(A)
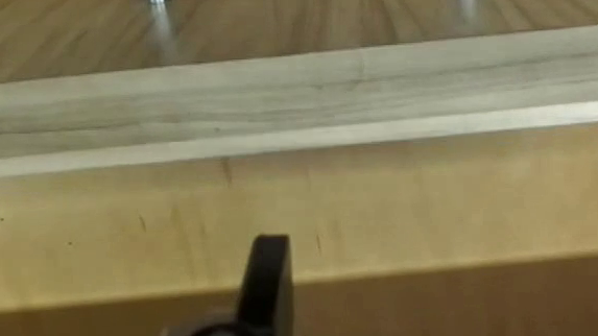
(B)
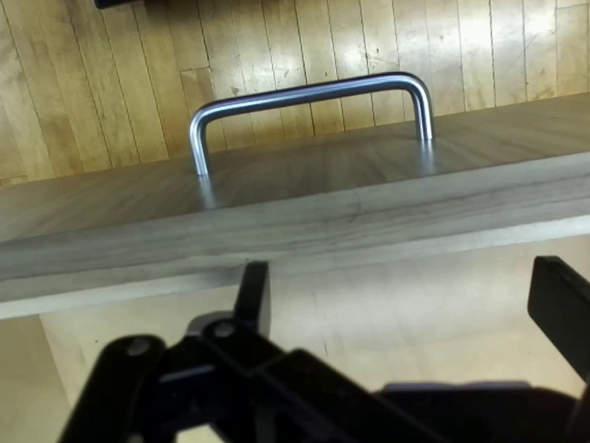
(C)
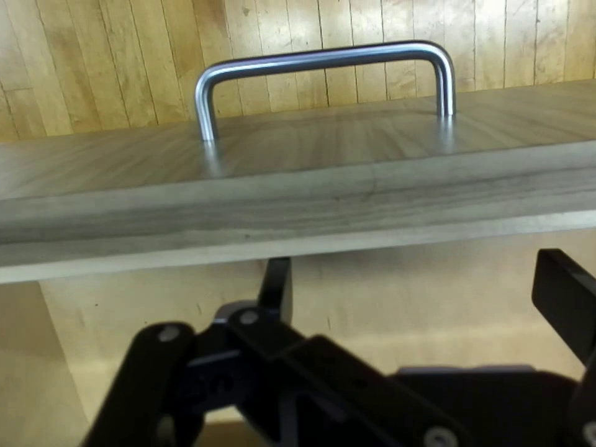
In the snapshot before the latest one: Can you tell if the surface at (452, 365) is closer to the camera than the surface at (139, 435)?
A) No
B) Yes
A) No

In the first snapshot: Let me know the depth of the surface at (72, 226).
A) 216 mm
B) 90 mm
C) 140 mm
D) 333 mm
D) 333 mm

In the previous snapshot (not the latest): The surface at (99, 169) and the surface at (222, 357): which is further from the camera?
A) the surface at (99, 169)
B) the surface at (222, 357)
A) the surface at (99, 169)

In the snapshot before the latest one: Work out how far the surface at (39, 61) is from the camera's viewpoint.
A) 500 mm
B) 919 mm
B) 919 mm

